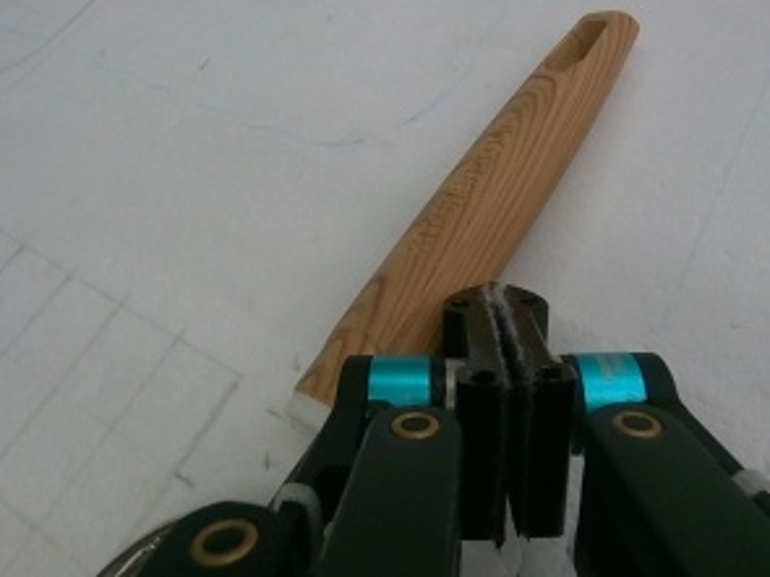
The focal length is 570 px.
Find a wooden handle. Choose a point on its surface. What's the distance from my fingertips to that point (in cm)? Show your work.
Where the fingertips would meet: at (475, 345), depth ≈ 11.2 cm
Wooden handle: at (460, 241), depth ≈ 9.6 cm
Ahead = object depth - fingertip depth = 9.6 - 11.2 = -1.6 cm
Right of the fingertips ≈ -0.4 cm
Down from the fingertips ≈ -1.8 cm
Straight-line distance = √(ahead² + right² + down²) = √((-1.6)² + (-0.4)² + (-1.8)²) = 2.4 cm
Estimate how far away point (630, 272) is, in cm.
12.2
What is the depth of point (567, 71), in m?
0.13
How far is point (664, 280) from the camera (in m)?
0.12
